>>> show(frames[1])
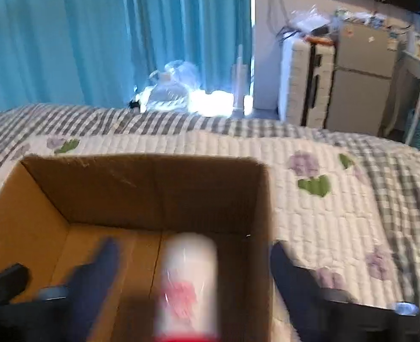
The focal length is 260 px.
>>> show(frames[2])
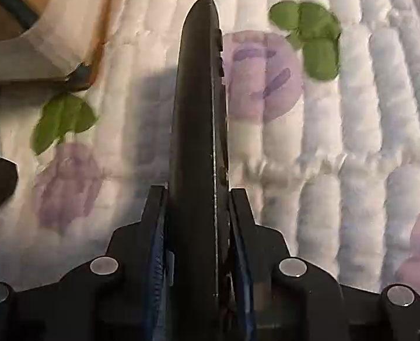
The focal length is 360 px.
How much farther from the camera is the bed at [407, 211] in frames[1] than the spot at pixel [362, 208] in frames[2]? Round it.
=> 6 inches
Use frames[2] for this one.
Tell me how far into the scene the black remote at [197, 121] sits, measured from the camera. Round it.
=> 4 inches
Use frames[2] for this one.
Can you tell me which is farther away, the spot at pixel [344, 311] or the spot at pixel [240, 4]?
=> The spot at pixel [240, 4]
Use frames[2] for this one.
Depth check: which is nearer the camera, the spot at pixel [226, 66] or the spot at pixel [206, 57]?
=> The spot at pixel [206, 57]
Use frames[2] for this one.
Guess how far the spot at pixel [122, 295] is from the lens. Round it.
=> 3 inches
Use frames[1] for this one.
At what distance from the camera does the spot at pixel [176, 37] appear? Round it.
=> 72 inches
